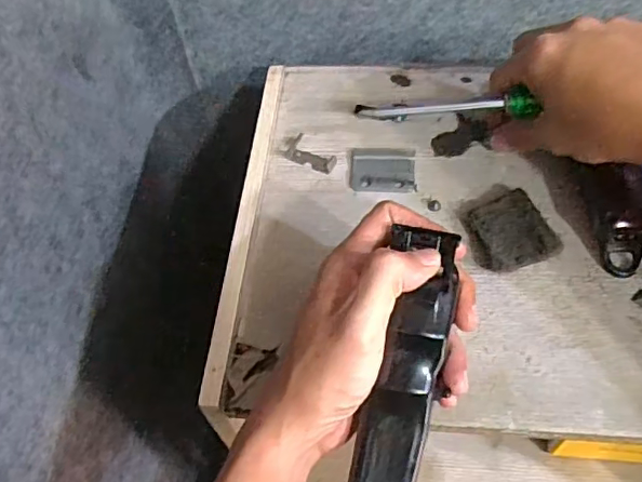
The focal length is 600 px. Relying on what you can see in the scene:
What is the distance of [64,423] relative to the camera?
1.490 feet

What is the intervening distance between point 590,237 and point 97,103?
399mm

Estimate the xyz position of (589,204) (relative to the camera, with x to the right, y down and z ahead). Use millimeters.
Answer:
(181, -24, 405)

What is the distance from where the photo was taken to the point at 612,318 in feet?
1.210

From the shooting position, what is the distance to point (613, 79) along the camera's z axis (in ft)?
1.053

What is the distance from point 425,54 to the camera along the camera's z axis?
0.534 metres

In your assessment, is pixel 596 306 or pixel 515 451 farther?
pixel 515 451

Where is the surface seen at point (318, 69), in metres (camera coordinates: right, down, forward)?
(-0.002, -0.147, 0.516)

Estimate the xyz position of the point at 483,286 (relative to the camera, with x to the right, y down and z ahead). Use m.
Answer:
(0.104, 0.030, 0.387)

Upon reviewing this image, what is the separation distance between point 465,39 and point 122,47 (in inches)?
12.01

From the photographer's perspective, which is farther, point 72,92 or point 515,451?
point 515,451

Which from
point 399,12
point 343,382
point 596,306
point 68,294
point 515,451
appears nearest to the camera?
point 343,382

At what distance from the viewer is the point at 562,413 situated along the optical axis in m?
0.342

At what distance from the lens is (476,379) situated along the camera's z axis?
358 millimetres

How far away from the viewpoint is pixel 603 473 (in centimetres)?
57.2

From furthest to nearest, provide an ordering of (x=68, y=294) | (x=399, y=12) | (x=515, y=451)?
(x=515, y=451)
(x=399, y=12)
(x=68, y=294)

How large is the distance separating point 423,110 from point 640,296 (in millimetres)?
207

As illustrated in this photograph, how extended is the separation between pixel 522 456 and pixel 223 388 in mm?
366

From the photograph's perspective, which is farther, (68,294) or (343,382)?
(68,294)

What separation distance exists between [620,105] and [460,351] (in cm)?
15.6

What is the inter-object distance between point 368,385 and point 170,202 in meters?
0.402

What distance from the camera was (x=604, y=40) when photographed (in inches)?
13.39

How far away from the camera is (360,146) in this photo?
0.458m
